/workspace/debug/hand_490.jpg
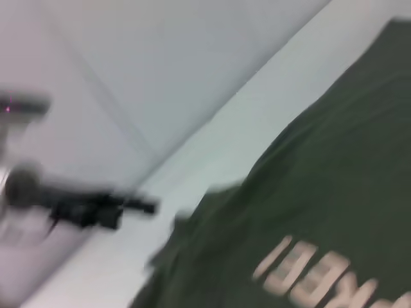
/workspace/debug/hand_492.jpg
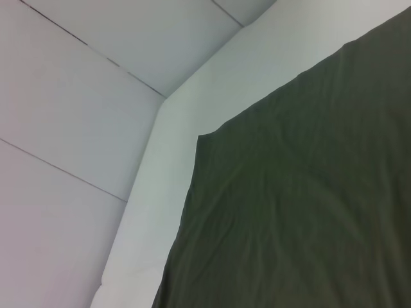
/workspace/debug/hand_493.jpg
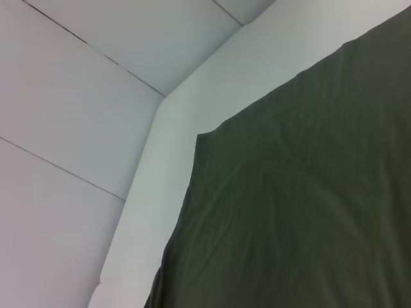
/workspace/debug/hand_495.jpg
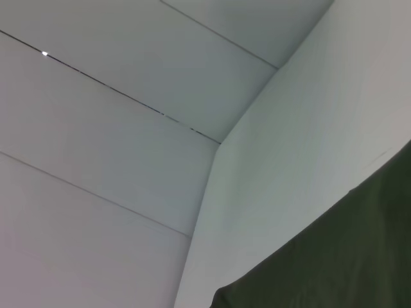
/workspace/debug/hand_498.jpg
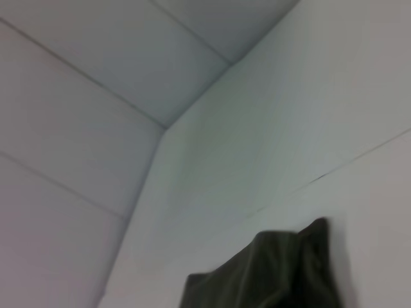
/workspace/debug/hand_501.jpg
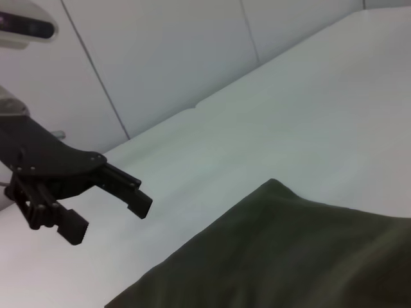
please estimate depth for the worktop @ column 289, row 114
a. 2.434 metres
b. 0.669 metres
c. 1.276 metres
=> b
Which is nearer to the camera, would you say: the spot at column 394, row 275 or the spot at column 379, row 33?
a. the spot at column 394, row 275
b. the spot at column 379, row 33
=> a
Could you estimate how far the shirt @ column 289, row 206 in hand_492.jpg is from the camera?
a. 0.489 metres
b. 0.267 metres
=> a
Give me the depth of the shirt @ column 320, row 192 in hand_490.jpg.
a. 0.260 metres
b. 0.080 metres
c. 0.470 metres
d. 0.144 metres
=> c
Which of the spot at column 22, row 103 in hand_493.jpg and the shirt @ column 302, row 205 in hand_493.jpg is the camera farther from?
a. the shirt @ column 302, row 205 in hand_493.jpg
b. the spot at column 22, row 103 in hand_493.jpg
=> b
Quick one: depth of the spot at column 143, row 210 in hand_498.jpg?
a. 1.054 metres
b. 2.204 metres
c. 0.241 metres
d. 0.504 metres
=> a
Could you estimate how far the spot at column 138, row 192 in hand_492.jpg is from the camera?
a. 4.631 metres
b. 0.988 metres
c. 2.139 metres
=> b
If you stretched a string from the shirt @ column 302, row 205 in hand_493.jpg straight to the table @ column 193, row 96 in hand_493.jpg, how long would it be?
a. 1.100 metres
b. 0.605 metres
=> b
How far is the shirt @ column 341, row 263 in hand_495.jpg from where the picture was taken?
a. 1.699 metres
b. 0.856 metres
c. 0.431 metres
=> c
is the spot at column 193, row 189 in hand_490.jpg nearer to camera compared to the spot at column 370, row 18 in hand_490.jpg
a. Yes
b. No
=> a
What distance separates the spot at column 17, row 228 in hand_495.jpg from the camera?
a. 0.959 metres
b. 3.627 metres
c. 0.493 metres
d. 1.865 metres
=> a
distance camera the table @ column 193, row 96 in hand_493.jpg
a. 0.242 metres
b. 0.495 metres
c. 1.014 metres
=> c
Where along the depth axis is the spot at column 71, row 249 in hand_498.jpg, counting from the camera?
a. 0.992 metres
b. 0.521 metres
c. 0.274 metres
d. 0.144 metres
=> a
